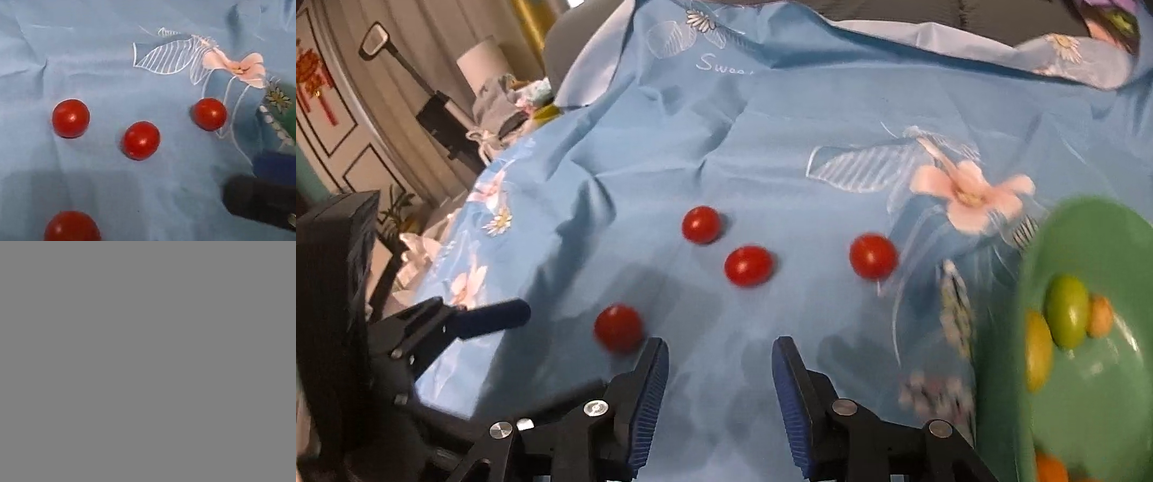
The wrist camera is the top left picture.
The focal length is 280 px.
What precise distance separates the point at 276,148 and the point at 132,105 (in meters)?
0.13

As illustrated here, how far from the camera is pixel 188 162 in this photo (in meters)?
0.21

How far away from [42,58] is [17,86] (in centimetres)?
3.2

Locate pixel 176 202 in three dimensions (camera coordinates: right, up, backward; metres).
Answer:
(0.020, -0.054, -0.184)

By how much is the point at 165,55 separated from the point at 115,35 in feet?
0.24

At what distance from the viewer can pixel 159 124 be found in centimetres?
23.3

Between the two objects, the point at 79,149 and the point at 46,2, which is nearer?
the point at 79,149

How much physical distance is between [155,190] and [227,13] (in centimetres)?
42.3

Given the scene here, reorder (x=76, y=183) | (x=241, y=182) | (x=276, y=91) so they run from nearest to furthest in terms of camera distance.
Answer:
1. (x=241, y=182)
2. (x=76, y=183)
3. (x=276, y=91)

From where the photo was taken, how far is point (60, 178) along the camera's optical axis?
0.567ft

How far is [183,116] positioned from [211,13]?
1.007 ft

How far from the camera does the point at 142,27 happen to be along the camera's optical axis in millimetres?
357

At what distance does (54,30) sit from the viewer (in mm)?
294

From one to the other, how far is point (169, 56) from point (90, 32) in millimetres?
95

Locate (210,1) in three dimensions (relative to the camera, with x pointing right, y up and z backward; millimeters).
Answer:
(137, 243, -529)

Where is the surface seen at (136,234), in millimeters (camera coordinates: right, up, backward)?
(-5, -68, -160)

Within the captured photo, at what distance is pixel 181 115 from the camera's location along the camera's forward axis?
0.25 metres

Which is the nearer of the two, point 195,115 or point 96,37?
point 195,115

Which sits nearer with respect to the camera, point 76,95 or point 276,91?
point 76,95

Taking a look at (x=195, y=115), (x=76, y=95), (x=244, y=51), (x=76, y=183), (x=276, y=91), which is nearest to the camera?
(x=76, y=183)

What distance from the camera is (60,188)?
16.8cm

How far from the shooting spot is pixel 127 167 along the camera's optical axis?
0.19 metres

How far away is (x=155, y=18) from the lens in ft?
1.28
